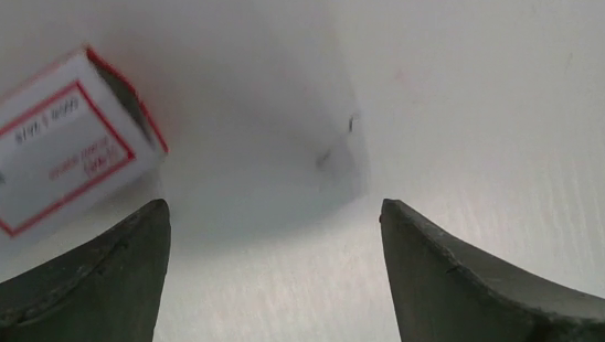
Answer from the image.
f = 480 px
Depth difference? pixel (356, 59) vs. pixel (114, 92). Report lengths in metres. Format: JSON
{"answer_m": 0.025}
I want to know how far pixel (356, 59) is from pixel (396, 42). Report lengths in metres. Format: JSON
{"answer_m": 0.014}
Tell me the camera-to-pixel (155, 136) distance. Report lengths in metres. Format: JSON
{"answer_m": 0.136}
